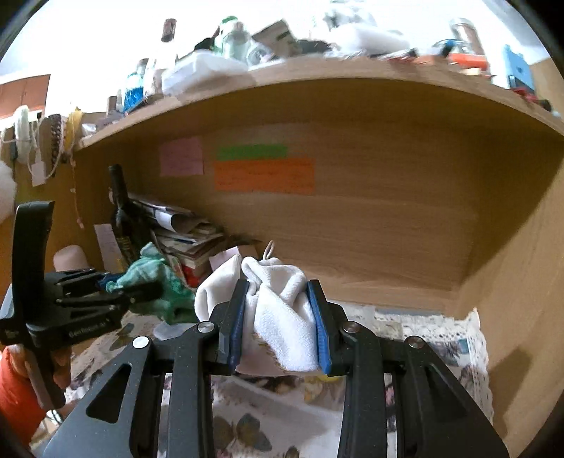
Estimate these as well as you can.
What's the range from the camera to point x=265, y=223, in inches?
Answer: Looks like 16.8 inches.
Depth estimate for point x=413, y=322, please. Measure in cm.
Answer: Somewhere near 29.1 centimeters.
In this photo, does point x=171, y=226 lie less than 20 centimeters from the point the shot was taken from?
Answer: no
